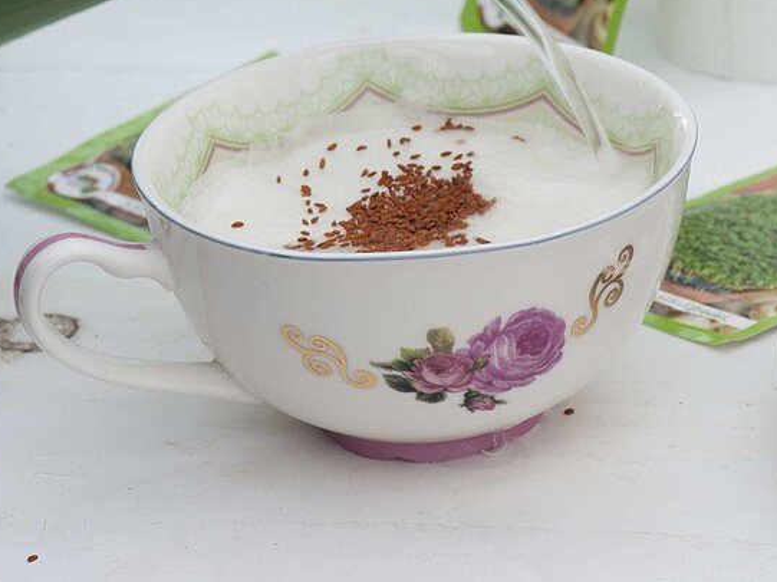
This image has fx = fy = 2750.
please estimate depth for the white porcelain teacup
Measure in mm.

Estimated at 526 mm.

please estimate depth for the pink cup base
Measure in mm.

Estimated at 564 mm.

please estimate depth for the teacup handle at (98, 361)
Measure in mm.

Estimated at 550 mm.

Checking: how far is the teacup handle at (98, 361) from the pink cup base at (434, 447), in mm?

70 mm

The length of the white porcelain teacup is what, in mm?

I make the white porcelain teacup about 131 mm.

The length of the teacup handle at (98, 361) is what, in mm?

It comes to about 55 mm.

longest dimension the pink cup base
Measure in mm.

Roughly 43 mm.

